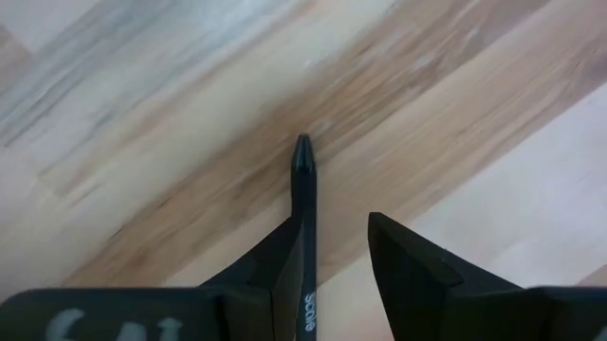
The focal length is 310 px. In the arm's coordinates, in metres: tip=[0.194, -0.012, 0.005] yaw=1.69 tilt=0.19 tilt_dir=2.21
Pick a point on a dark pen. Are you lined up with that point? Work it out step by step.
Dark pen: at (303, 205)
Going straight down, the gripper lands at: (324, 208)
Gap right in the picture ≈ -0.010 m
Gap up in the picture ≈ 0.004 m
Picture right, in the arm's axes = (cos(yaw), sin(yaw)) = (cos(1.69), sin(1.69)) = (-0.119, 0.993)
Picture up, in the arm's axes = (-sin(yaw), cos(yaw)) = (-0.993, -0.119)
Move = gap right * picture right + gap up * picture up = -0.010 * (-0.119, 0.993) + 0.004 * (-0.993, -0.119) = (-0.003, -0.010) m
Target = tip + move = (0.194, -0.012) + (-0.003, -0.010) = (0.191, -0.022) m
Length of the move = sqrt((-0.003)^2 + (-0.010)^2) = 0.010 m
Lined up (within 0.02 m)? 0.010 < 0.02, so yes
